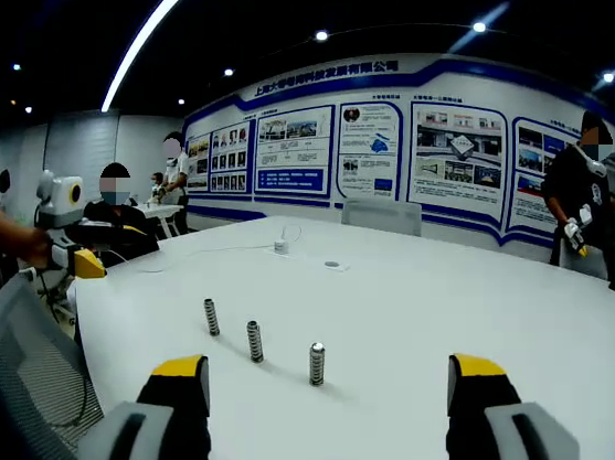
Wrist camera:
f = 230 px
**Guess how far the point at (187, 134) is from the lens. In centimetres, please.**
412.4 cm.

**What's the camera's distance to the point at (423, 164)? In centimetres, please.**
193.9 cm.

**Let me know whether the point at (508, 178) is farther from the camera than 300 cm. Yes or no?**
No.

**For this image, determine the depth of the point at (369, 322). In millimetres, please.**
351 mm.

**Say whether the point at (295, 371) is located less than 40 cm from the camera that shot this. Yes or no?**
Yes.

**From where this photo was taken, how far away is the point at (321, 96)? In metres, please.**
2.393 m.

